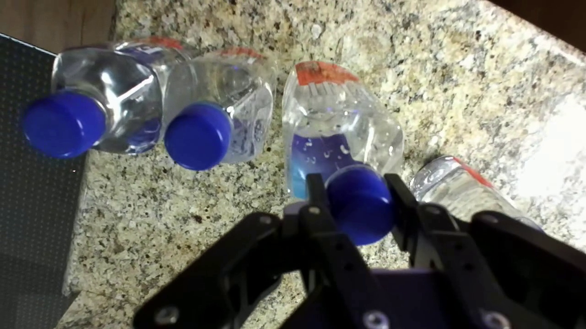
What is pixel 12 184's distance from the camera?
1.321m

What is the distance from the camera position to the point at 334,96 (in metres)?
0.209

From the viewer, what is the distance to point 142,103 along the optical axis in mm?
195

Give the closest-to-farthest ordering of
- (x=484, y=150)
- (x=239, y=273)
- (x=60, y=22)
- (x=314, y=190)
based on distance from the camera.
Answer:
(x=239, y=273) → (x=314, y=190) → (x=484, y=150) → (x=60, y=22)

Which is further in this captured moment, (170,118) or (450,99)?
(450,99)

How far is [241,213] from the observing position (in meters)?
0.388

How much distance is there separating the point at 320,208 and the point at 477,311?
0.067 meters

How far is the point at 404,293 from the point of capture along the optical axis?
8.8cm

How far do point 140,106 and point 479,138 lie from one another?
0.326 metres

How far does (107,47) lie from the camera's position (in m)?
0.199

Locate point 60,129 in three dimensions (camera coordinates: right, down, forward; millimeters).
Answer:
(-110, -17, 158)

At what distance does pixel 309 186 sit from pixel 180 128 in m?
0.066

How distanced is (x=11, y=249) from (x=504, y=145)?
1.842 meters

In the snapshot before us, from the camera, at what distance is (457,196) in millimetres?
307

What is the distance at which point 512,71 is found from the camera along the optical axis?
0.327m

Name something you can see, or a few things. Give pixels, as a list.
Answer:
- clear plastic bottle (341, 125)

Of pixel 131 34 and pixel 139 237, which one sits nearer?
pixel 131 34

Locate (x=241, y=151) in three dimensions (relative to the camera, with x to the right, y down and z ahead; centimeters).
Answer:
(-3.3, -0.9, 20.4)
